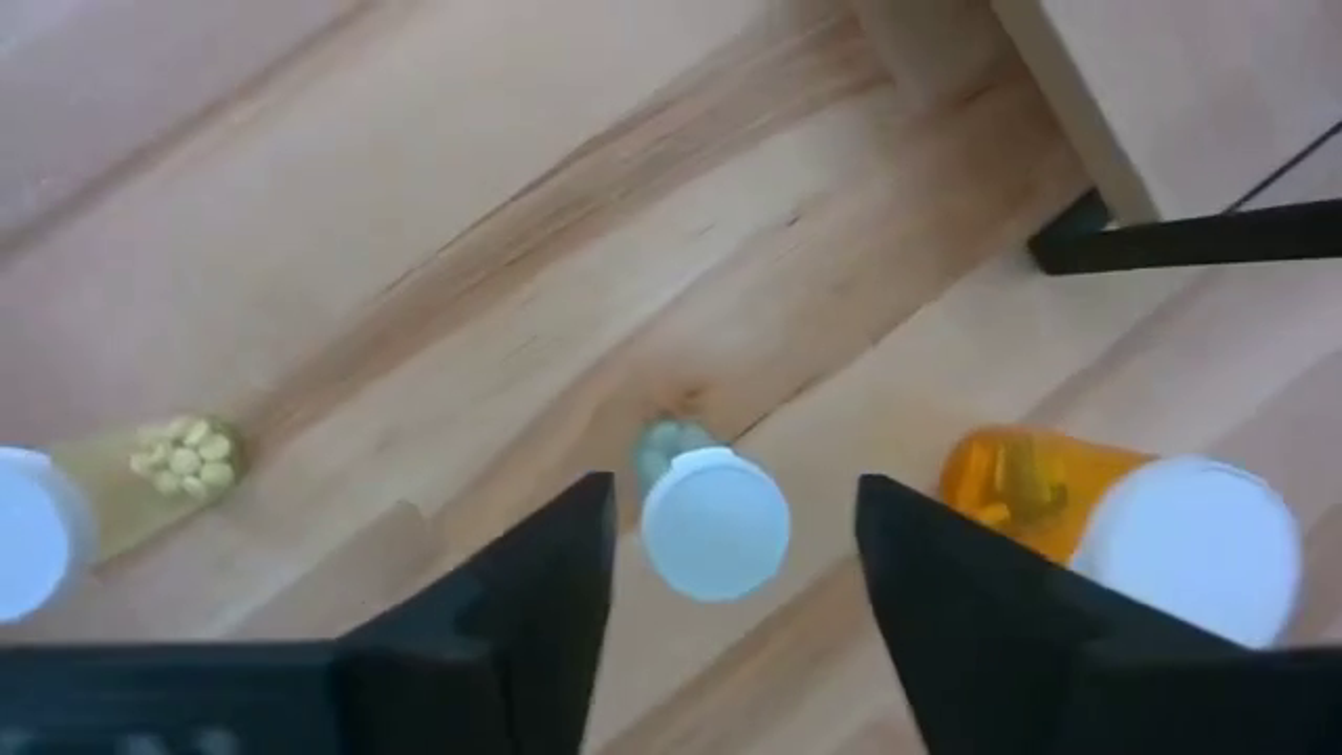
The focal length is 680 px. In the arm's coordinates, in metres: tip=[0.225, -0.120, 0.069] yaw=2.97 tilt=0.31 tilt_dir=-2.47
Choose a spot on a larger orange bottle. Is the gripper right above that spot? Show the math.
Larger orange bottle: at (1133, 527)
Going straight down, the gripper lands at: (660, 425)
Gap right in the picture ≈ 0.083 m
Gap up in the picture ≈ -0.012 m
Picture right, in the arm's axes = (cos(yaw), sin(yaw)) = (cos(2.97), sin(2.97)) = (-0.985, 0.171)
Picture up, in the arm's axes = (-sin(yaw), cos(yaw)) = (-0.171, -0.985)
Move = gap right × picture right + gap up × picture up = 0.083 × (-0.985, 0.171) + (-0.012) × (-0.171, -0.985) = (-0.080, 0.026) m
Target = tip + move = (0.225, -0.120) + (-0.080, 0.026) = (0.145, -0.094) m
Distance to move = √((-0.080)² + 0.026²) = 0.084 m
Lined up (within 0.02 m)? 0.084 ≥ 0.02, so no
